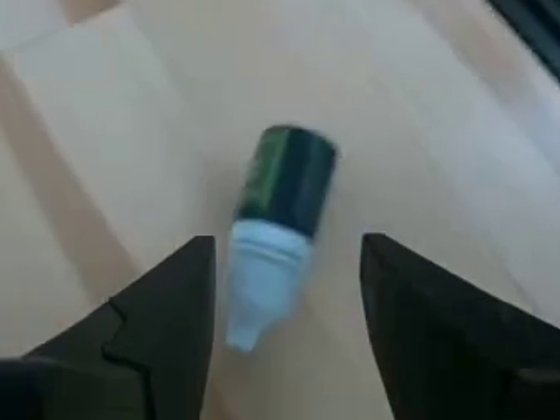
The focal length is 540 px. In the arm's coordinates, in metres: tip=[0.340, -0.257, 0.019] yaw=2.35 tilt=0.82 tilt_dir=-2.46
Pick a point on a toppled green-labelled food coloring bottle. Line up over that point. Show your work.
Toppled green-labelled food coloring bottle: pixel (275, 229)
Going straight down, the gripper lands at: (288, 267)
Gap right in the picture ≈ -0.003 m
Gap up in the picture ≈ 0.007 m
Picture right, in the arm's axes = (cos(yaw), sin(yaw)) = (cos(2.35), sin(2.35)) = (-0.703, 0.711)
Picture up, in the arm's axes = (-sin(yaw), cos(yaw)) = (-0.711, -0.703)
Move = gap right * picture right + gap up * picture up = -0.003 * (-0.703, 0.711) + 0.007 * (-0.711, -0.703) = (-0.003, -0.007) m
Goal = tip + move = (0.340, -0.257) + (-0.003, -0.007) = (0.337, -0.264) m
Distance to move = sqrt((-0.003)^2 + (-0.007)^2) = 0.008 m
Lined up before moving (within 0.02 m)? 0.008 < 0.02, so yes
